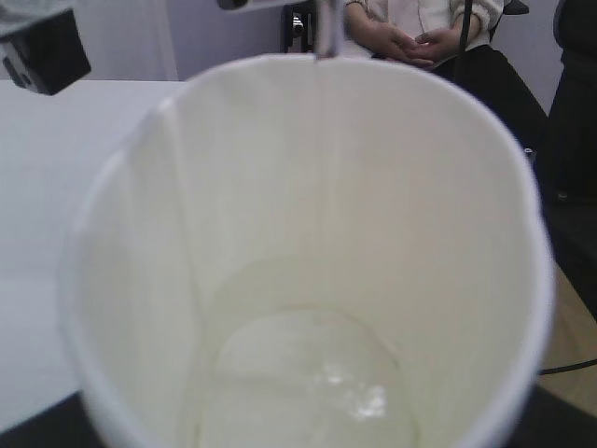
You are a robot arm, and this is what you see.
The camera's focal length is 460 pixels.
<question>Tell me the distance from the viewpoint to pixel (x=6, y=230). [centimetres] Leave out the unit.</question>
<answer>39.9</answer>
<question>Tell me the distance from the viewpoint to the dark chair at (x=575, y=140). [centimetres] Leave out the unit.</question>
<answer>37.7</answer>
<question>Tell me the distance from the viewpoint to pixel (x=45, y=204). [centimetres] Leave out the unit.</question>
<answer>42.8</answer>
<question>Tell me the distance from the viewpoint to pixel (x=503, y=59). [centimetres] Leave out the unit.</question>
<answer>133.7</answer>
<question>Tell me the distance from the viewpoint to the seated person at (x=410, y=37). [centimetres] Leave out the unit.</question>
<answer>128.1</answer>
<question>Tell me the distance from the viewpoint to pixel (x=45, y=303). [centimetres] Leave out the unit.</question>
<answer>32.9</answer>
